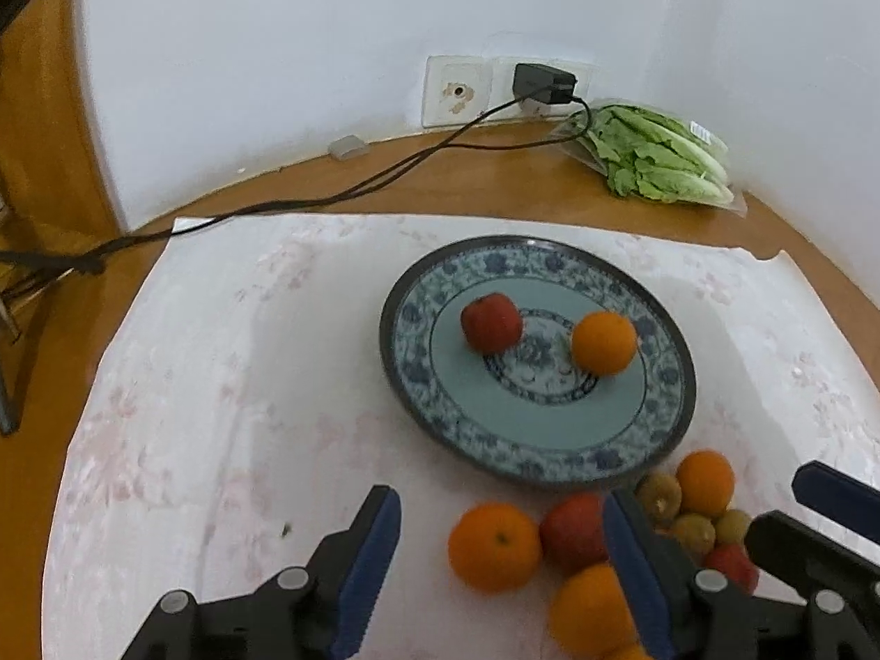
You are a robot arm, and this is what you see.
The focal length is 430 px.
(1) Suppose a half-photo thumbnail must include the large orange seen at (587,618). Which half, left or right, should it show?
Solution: right
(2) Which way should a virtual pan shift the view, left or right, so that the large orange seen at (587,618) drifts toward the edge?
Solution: left
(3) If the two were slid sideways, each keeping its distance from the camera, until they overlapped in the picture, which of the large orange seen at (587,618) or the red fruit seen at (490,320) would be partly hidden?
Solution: the red fruit
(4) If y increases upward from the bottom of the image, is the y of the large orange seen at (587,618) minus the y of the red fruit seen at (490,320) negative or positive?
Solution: negative
